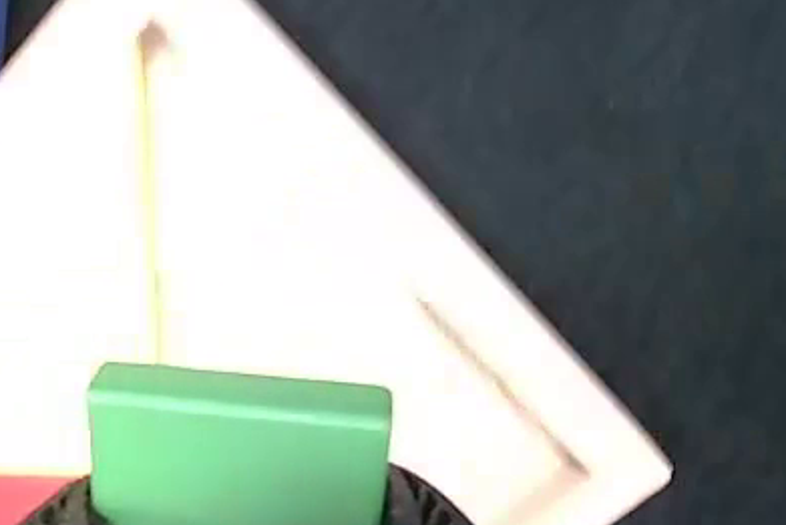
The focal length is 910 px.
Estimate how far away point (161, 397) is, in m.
0.114
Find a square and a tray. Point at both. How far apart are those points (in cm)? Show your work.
Square: at (240, 499), depth ≈ 11.7 cm
Tray: at (304, 218), depth ≈ 15.1 cm
Difference across the image ≈ 4.3 cm
Depth difference = 15.1 - 11.7 = 3.4 cm
Straight-line distance = sqrt(difference across the image^2 + depth difference^2) = sqrt(4.3^2 + 3.4^2) = 5.5 cm
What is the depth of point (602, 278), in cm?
15.7
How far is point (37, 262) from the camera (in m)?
0.153
